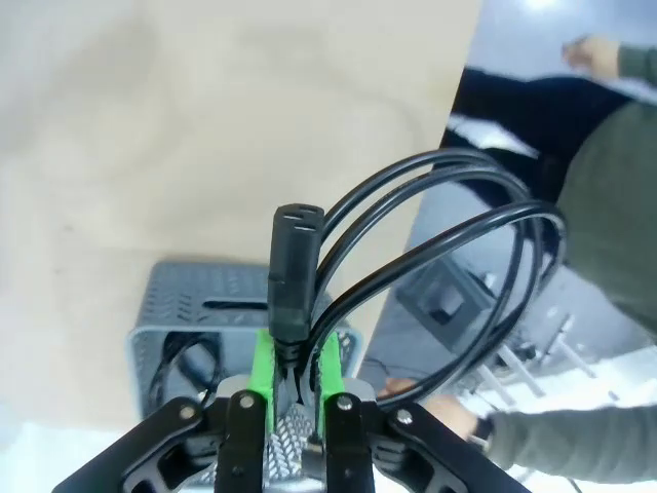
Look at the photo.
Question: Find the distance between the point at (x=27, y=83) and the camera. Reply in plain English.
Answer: The distance from the camera to the point at (x=27, y=83) is 24.9 centimeters.

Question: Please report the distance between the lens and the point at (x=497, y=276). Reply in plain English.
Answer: Measured from the camera, the point at (x=497, y=276) is 187.3 centimeters away.

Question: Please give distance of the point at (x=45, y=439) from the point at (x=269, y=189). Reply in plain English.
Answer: The estimated distance from the point at (x=269, y=189) to the point at (x=45, y=439) is 58.9 centimeters.

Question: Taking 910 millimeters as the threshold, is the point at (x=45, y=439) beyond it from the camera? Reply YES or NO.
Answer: NO.

